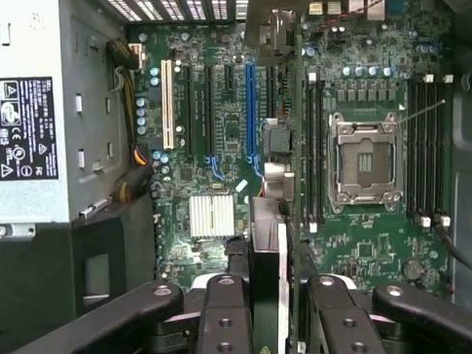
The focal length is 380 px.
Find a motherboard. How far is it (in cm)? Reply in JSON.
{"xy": [218, 112], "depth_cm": 38.6}
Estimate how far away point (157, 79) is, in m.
0.375
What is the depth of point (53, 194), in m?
0.242
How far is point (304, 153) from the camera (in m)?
0.389
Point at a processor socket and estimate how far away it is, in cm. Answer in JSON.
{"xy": [365, 167], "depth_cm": 39.0}
